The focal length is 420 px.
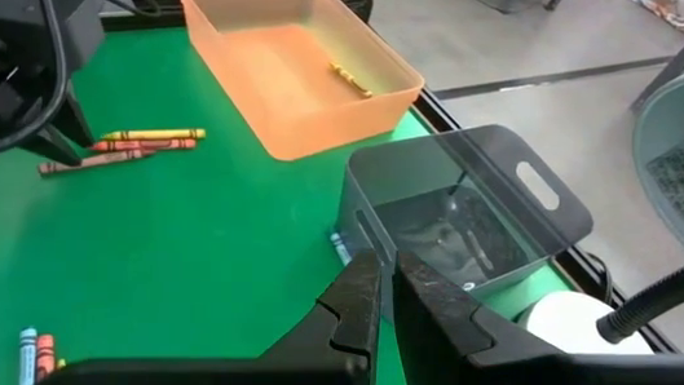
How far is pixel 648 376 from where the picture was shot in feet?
0.113

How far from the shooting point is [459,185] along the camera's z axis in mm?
463

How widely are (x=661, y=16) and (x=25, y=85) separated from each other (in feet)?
16.399

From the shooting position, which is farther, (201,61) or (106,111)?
(201,61)

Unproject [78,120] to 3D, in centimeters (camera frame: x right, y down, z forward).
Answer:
(-21.1, -5.7, 34.2)

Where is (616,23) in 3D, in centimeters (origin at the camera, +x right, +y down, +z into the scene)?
(232.9, -143.4, 350.9)

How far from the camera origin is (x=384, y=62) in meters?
0.512

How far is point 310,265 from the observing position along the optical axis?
36.2cm

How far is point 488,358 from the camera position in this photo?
0.057 metres

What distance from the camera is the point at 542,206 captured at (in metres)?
0.398

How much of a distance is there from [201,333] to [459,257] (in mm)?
240

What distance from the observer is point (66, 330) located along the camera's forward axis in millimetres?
285

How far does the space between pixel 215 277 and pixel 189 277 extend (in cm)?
1.9

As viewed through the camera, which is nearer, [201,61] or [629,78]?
[201,61]

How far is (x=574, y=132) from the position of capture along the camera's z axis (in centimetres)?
225.5

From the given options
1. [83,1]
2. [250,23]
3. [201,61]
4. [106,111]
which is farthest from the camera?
[250,23]

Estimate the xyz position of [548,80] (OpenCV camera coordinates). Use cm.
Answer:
(127.8, -69.1, 256.9)

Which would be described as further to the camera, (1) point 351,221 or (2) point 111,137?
(2) point 111,137

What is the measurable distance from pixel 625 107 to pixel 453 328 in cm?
310.1

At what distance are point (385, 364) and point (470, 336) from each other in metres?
0.279

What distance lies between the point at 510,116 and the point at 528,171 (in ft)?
6.411

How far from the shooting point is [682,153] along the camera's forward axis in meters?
0.210

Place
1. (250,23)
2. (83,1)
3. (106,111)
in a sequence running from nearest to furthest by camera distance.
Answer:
(83,1), (106,111), (250,23)
